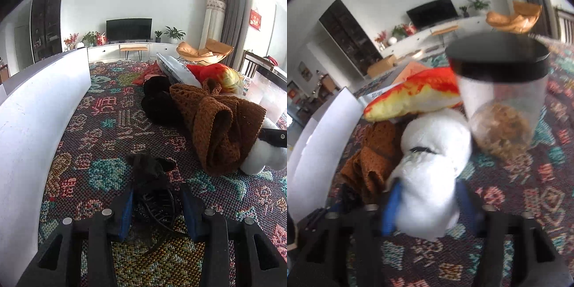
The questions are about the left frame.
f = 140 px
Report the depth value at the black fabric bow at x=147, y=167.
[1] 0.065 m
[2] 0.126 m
2
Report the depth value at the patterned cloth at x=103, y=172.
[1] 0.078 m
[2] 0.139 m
2
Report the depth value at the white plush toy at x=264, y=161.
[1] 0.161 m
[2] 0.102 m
2
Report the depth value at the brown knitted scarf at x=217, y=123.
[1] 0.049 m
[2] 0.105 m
2
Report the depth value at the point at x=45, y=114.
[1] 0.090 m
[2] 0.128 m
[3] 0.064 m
2
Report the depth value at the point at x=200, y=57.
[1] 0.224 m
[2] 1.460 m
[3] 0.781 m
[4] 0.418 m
2
